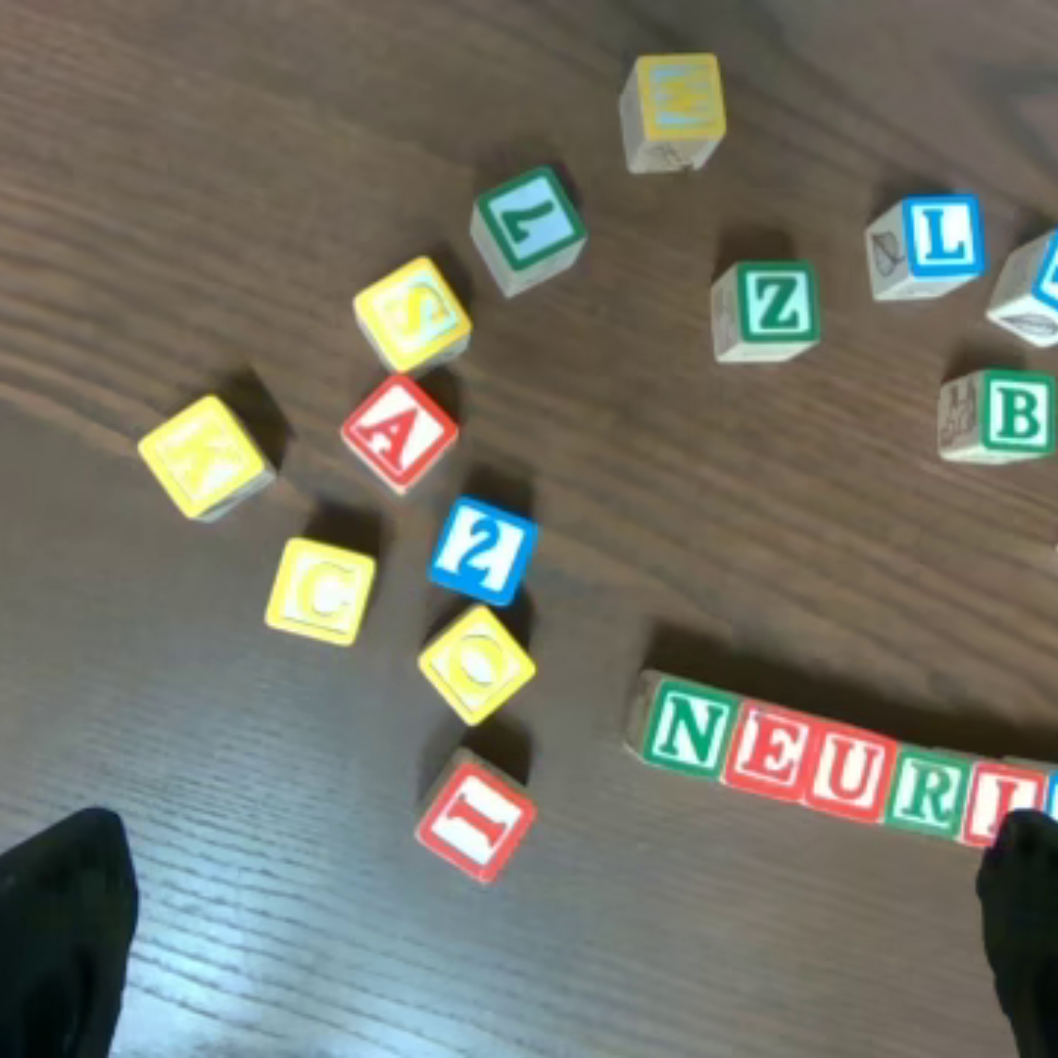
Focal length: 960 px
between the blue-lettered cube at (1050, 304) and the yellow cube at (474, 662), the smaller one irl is the yellow cube.
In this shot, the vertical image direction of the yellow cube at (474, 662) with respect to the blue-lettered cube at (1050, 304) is down.
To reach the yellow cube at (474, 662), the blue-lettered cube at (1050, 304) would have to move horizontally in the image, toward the left.
